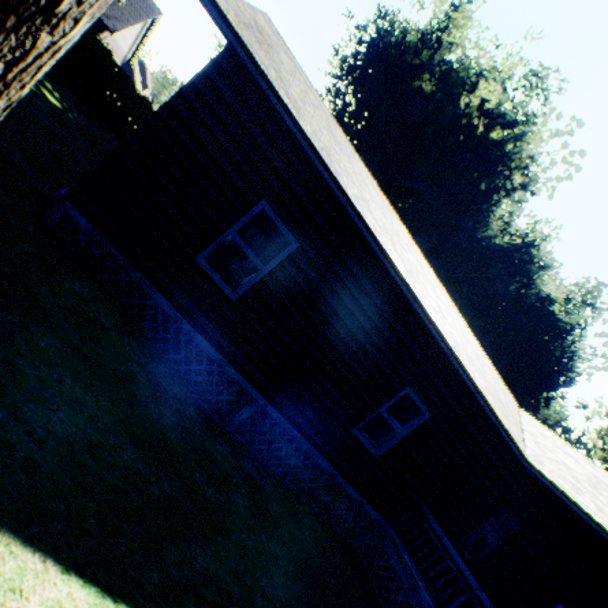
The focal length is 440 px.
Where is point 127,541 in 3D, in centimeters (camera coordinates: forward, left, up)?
(427, 183, -247)

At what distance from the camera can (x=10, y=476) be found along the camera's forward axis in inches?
144

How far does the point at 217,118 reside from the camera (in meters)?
7.17

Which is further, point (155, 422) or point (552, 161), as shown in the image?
point (552, 161)

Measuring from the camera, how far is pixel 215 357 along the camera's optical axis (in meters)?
8.20

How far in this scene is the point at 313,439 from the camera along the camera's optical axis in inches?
369

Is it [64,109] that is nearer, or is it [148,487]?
[148,487]

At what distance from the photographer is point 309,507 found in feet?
32.6

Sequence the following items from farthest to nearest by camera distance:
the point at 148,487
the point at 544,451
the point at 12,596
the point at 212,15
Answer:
the point at 544,451, the point at 212,15, the point at 148,487, the point at 12,596

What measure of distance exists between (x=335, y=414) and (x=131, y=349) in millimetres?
4472

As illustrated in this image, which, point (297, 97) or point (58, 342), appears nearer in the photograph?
point (58, 342)

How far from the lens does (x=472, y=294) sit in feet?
133

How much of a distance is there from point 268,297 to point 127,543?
4863 mm

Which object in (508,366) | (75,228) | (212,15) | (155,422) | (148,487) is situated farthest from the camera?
(508,366)

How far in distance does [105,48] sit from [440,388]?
22072 millimetres

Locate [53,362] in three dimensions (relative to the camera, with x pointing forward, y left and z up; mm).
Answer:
(5432, 3223, -768)

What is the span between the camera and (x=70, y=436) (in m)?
4.69

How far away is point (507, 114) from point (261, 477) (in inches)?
1633

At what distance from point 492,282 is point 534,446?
1266 inches

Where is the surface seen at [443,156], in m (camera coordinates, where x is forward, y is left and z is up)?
(35.81, -10.83, 11.39)

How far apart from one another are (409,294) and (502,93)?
129 feet

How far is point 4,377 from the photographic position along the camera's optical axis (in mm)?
4478

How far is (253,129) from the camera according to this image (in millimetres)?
7346
